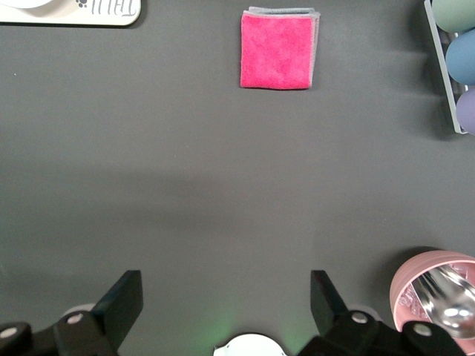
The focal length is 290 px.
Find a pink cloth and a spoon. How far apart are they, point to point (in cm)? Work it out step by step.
Pink cloth: pixel (278, 50), depth ≈ 46.4 cm
Spoon: pixel (447, 304), depth ≈ 54.3 cm
Offset in the image plane ≈ 56.0 cm
Depth offset = 54.3 - 46.4 = 7.9 cm
Straight-line distance = √(offset in the image plane² + depth offset²) = √(56.0² + 7.9²) = 56.6 cm
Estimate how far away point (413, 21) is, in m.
0.45
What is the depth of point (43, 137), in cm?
56.7
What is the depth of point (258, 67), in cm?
47.7
